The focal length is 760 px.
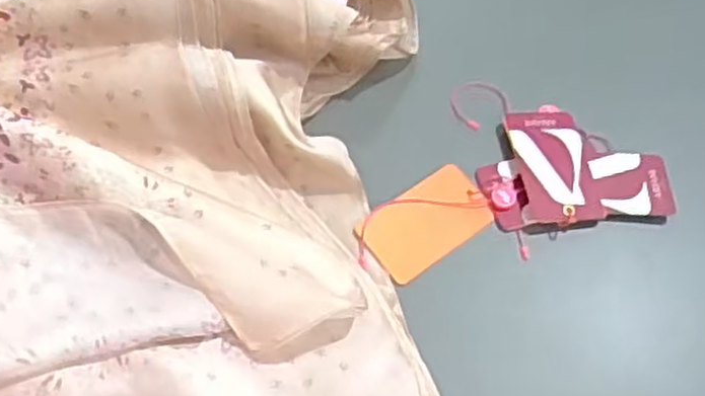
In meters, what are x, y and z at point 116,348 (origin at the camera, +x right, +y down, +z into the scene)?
(-0.110, 0.070, 0.349)

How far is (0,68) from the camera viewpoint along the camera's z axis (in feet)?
1.404

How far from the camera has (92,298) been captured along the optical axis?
36.3cm

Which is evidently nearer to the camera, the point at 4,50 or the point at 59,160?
the point at 59,160

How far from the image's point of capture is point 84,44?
0.435 metres

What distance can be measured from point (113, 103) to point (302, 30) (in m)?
0.118

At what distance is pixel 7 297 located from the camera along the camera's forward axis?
35.0cm

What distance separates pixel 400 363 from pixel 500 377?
1.135 feet

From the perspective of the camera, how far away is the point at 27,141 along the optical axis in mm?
374

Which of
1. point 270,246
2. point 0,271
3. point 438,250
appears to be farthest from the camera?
point 438,250

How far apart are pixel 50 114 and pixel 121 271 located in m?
0.108

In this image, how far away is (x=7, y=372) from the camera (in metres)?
0.329

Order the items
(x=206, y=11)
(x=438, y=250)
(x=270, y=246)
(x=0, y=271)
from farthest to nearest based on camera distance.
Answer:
(x=438, y=250) > (x=206, y=11) > (x=270, y=246) > (x=0, y=271)

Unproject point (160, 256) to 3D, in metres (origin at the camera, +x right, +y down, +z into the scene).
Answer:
(-0.099, 0.030, 0.386)

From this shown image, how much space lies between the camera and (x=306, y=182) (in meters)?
0.452

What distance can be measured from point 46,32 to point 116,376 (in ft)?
0.668

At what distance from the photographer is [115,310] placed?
1.186ft

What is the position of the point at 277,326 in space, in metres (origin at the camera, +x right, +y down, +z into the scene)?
(-0.038, 0.064, 0.378)

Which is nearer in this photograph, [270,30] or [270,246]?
[270,246]

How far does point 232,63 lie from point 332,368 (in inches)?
7.00

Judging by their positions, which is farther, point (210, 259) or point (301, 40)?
point (301, 40)

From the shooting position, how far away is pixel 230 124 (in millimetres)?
425

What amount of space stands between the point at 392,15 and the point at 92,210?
24.9 cm
